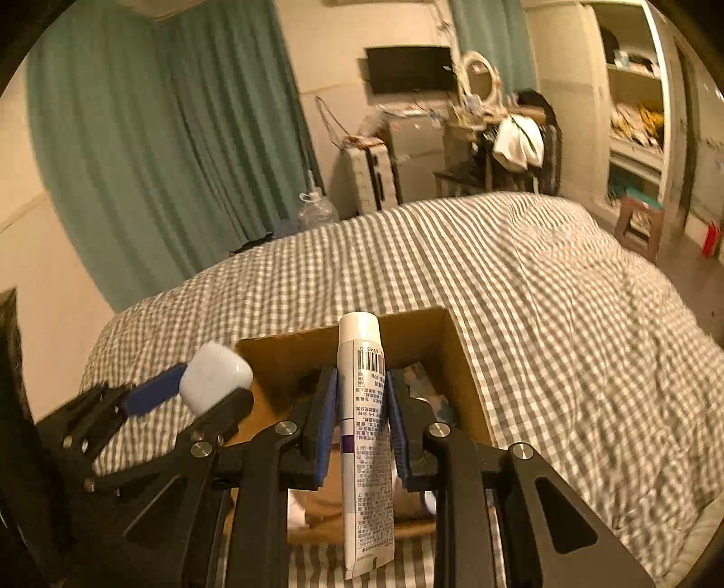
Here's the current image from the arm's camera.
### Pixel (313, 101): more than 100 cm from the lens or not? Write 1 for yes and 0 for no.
1

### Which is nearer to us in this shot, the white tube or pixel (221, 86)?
The white tube.

